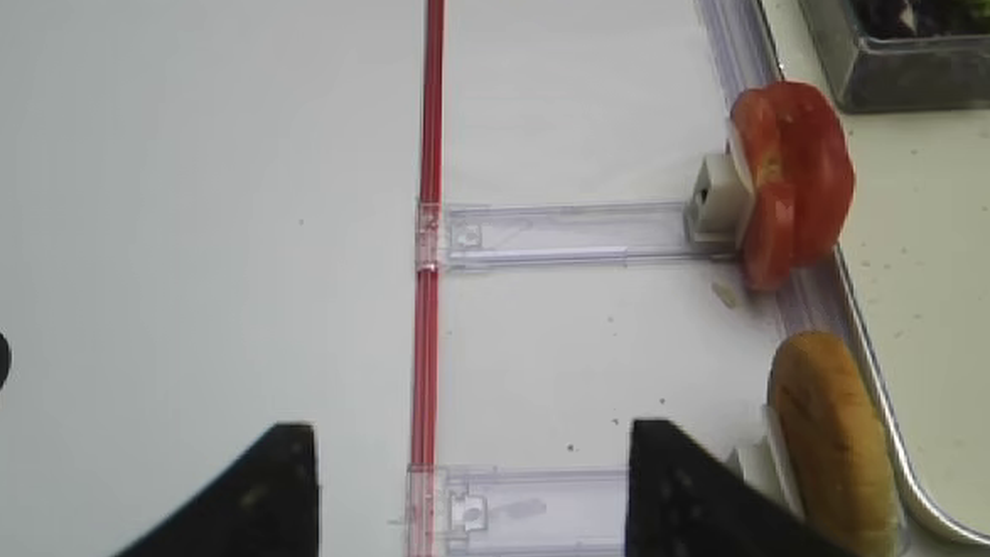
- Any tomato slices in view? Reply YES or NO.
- YES
